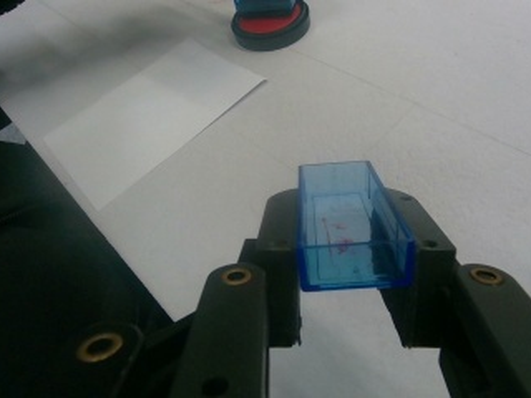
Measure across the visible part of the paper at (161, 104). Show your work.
Physical size ≈ 14.8 cm
Opposite edges: (70, 174), (223, 59)
Size in the image = √((223 − 70)² + (174 − 59)²) = 191 px
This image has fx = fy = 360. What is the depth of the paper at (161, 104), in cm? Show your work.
Depth = focal length × physical size ÷ size in the image = 360 × 14.8 ÷ 191 = 27.9 cm
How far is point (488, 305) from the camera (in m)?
0.062
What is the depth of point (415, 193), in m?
0.205
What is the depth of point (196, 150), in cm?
25.1
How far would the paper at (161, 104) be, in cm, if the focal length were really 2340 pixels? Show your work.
Depth = focal length × physical size ÷ size in the image = 2340 × 14.8 ÷ 191 = 181.3 cm
